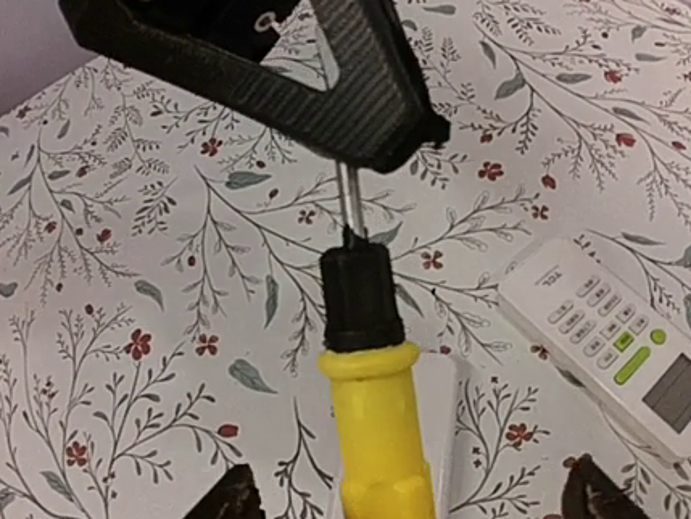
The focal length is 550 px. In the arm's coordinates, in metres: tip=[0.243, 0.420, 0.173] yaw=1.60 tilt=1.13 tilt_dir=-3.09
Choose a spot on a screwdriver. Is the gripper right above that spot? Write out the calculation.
Screwdriver: pixel (377, 421)
Spot straight below the gripper: (411, 489)
Gap right in the image ≈ -0.005 m
Gap up in the image ≈ 0.010 m
Image right, in the arm's axes = (cos(yaw), sin(yaw)) = (cos(1.60), sin(1.60)) = (-0.029, 1.000)
Image up, in the arm's axes = (-sin(yaw), cos(yaw)) = (-1.000, -0.029)
Move = gap right * image right + gap up * image up = -0.005 * (-0.029, 1.000) + 0.010 * (-1.000, -0.029) = (-0.010, -0.005) m
Goal = tip + move = (0.243, 0.420) + (-0.010, -0.005) = (0.233, 0.415) m
Distance to move = sqrt((-0.010)^2 + (-0.005)^2) = 0.011 m
Lined up (within 0.02 m)? 0.011 < 0.02, so yes
